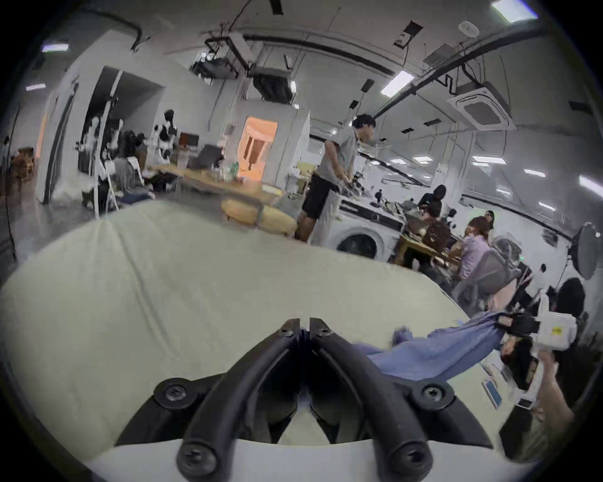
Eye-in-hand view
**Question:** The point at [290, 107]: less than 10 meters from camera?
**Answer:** Yes.

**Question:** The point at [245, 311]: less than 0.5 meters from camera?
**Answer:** Yes.

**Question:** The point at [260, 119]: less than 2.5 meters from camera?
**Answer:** No.

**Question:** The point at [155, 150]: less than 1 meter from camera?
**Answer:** No.

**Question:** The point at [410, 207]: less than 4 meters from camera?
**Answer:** Yes.

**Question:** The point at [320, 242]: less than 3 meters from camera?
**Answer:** Yes.

